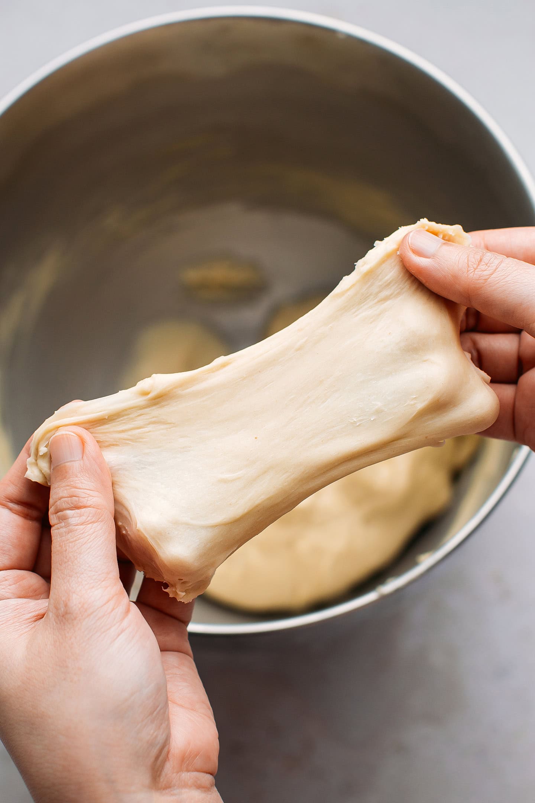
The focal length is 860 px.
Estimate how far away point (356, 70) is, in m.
0.368
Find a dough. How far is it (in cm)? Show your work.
Position in the image: (280, 417)
Endpoints: (39, 481), (460, 317)
Span in the image = √((460 - 39)² + (481 - 317)²) = 452 px
Real span ≈ 15.0 cm
Distance = focal length · real span / span in the image = 860 · 15.0 / 452 = 28.5 cm
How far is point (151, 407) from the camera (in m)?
0.289
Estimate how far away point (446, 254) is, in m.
0.285
